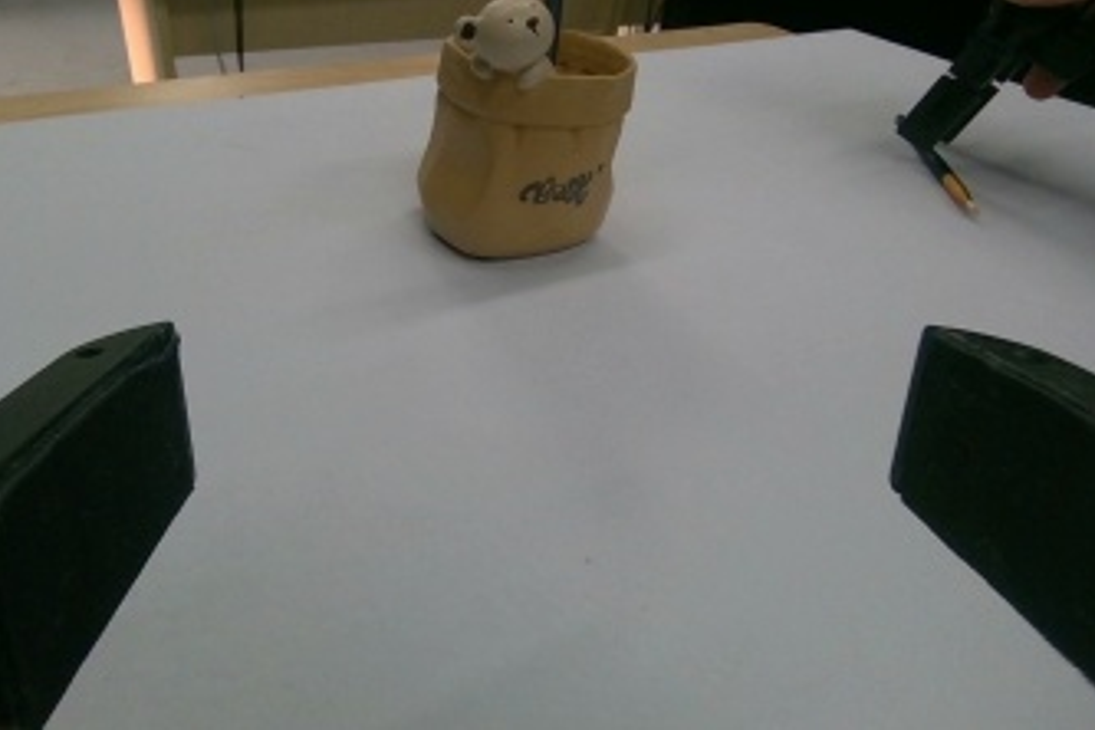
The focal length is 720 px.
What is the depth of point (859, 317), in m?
0.29
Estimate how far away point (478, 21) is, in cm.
24.1
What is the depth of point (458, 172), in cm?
28.2
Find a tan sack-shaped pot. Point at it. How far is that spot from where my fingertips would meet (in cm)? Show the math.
Where the fingertips would meet: pixel (529, 347), depth ≈ 11.2 cm
Tan sack-shaped pot: pixel (521, 143), depth ≈ 26.8 cm
Forward = object depth − fingertip depth = 26.8 − 11.2 = 15.6 cm
Right of the fingertips ≈ 1.1 cm
Down from the fingertips ≈ -7.4 cm
Distance = √(forward² + right² + down²) = √(15.6² + 1.1² + (-7.4)²) = 17.3 cm
